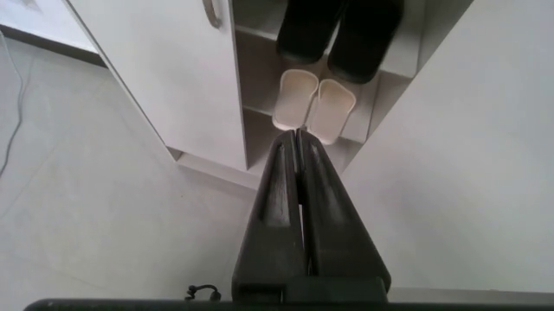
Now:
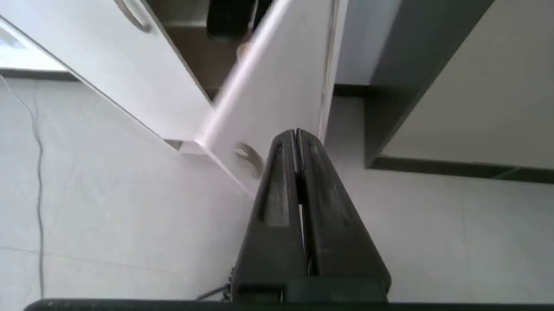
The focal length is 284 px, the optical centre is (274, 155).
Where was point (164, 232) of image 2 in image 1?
[136, 249]
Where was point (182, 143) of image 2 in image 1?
[183, 155]
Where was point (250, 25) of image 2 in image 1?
[326, 52]
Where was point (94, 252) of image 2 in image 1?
[46, 255]
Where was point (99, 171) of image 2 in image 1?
[80, 163]
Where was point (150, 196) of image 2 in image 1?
[131, 204]
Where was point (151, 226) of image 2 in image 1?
[124, 239]
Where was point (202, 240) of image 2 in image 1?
[178, 268]
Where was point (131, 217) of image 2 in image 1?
[102, 223]
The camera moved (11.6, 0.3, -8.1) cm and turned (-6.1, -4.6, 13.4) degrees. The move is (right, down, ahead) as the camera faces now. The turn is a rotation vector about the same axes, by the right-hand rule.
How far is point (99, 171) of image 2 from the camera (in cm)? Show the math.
Match in image 1: (80, 163)
Lens distortion: small
With the camera's turn undone = (80, 163) rotated by (6.1, 4.6, -13.4) degrees = (116, 173)
Parallax in x = 116 - 99 = 17 px
Pixels from centre = 116 - 274 = -158 px
Depth = (focal length * move right - pixels from centre * move ahead) / parallax = (284 * 11.6 - (-158) * (-8.1)) / 17 = (3294.4 - 1279.8) / 17 = 2014.6 / 17 = 118.5 cm
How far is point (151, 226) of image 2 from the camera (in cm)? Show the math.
Match in image 1: (124, 239)
Lens distortion: small
With the camera's turn undone = (124, 239) rotated by (6.1, 4.6, -13.4) degrees = (174, 232)
Parallax in x = 174 - 151 = 23 px
Pixels from centre = 174 - 274 = -100 px
Depth = (focal length * move right - pixels from centre * move ahead) / parallax = (284 * 11.6 - (-100) * (-8.1)) / 23 = (3294.4 - 810) / 23 = 2484.4 / 23 = 108.0 cm
